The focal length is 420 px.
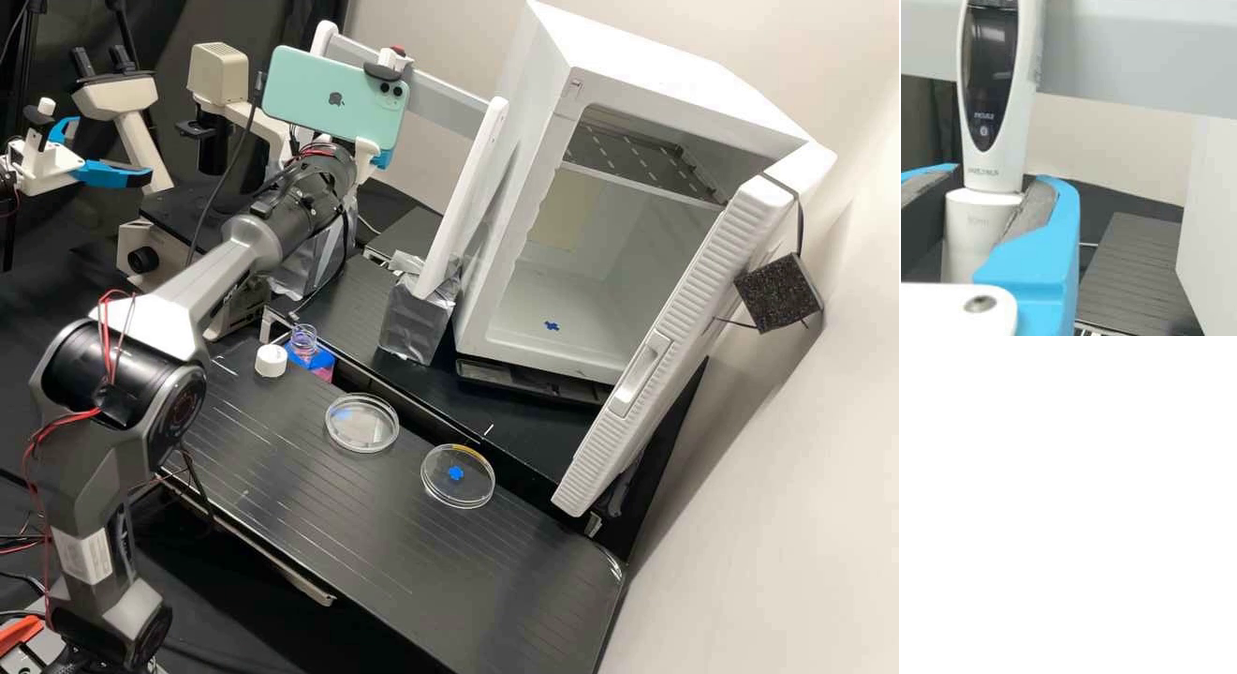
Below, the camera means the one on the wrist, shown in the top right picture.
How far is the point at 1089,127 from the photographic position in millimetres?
1136

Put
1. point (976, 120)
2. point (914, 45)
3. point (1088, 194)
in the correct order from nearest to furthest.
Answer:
point (976, 120), point (914, 45), point (1088, 194)

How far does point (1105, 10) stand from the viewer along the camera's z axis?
183 mm

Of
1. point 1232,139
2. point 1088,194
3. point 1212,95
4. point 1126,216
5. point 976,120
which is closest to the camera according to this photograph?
point 976,120

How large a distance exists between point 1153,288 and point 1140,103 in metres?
0.423

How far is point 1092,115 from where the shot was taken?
1118mm

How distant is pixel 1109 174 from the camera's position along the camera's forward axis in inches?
45.61

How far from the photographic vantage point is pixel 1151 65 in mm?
181

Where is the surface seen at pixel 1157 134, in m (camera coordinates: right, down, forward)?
(0.223, -0.085, 1.057)

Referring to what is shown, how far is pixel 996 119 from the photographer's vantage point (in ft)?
0.408

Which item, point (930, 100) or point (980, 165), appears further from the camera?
point (930, 100)

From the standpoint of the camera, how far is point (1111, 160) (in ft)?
3.746

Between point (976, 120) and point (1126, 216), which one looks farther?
point (1126, 216)

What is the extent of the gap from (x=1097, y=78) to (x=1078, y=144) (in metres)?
0.975

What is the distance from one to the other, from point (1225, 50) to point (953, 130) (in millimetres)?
1160

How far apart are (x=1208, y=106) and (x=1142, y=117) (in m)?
0.897

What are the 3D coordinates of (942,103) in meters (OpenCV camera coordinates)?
(-0.342, -0.178, 1.200)

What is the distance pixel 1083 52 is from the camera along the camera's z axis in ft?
0.630

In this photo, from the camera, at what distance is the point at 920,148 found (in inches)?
46.78

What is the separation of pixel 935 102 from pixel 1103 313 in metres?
0.853

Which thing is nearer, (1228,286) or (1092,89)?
(1092,89)

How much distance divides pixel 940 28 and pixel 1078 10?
3.05 inches

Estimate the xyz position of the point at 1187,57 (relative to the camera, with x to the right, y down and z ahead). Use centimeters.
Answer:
(5.0, -4.7, 17.4)
